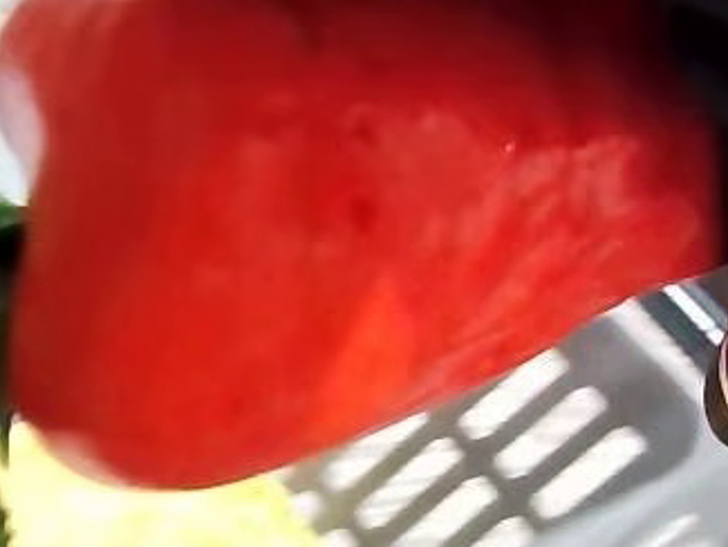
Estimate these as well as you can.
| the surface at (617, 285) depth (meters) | 0.08 |
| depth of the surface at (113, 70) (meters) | 0.06 |
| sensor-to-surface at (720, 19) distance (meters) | 0.06 |
